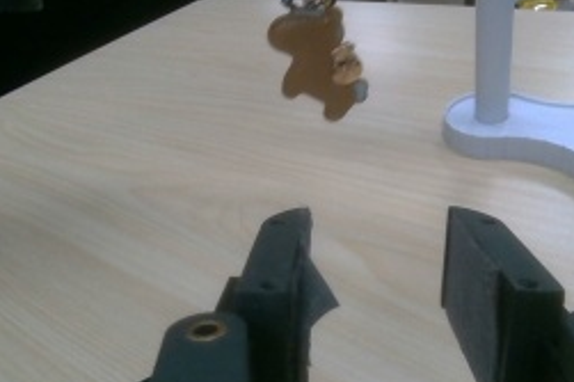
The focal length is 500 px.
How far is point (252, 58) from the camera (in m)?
0.481
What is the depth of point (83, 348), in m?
0.234
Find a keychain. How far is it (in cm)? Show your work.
Position in the image: (305, 35)
Endpoints: (271, 38), (340, 25)
Apparent size = √((340 - 271)² + (38 - 25)²) = 70 px
Physical size ≈ 3.4 cm
Depth = focal length × physical size / apparent size = 500 × 3.4 / 70 = 24.3 cm
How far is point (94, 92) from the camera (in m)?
0.483
